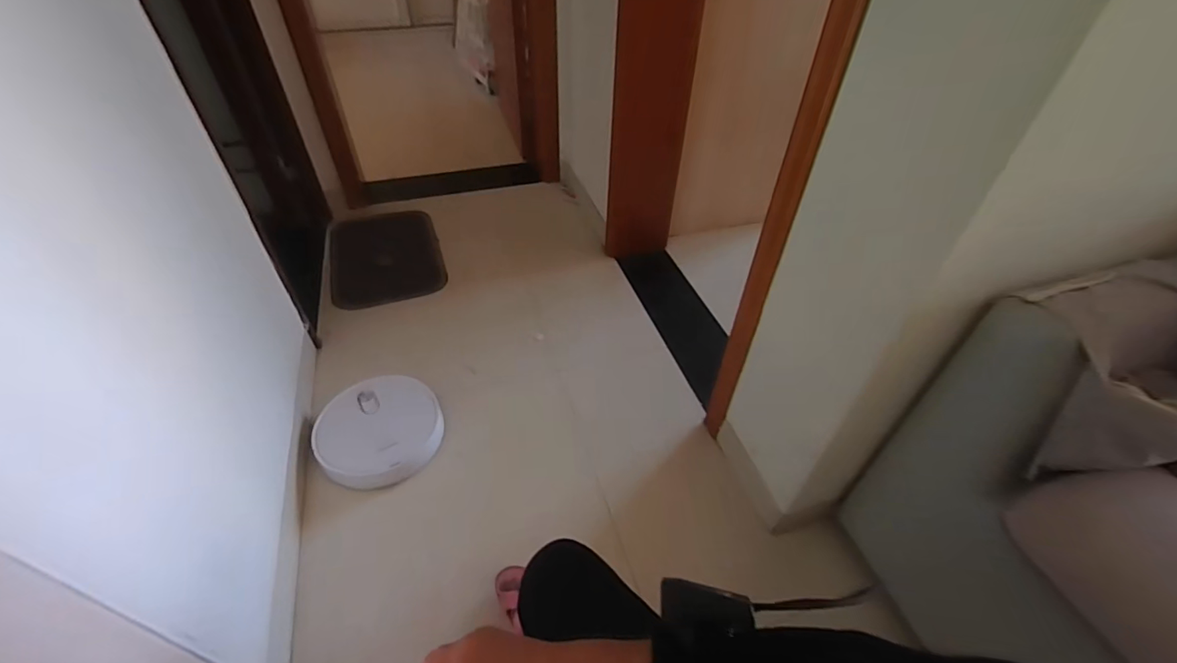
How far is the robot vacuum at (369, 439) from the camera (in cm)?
129.1
